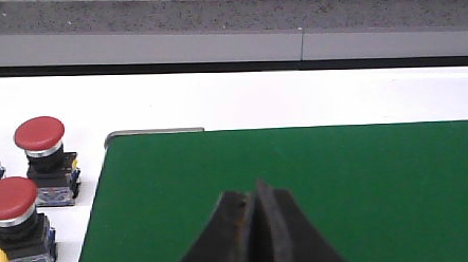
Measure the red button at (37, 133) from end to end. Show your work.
Physical size ~ 3.6 cm
Endpoints: (15, 133), (63, 133)
Apparent size = 63 - 15 = 48 px
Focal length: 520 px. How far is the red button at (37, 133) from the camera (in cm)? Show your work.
Depth = focal length * physical size / apparent size = 520 * 3.6 / 48 = 39.0 cm
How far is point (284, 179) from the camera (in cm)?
37.9
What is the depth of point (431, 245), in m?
0.331
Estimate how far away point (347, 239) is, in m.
0.336
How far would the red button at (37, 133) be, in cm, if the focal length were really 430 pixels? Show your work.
Depth = focal length * physical size / apparent size = 430 * 3.6 / 48 = 32.2 cm
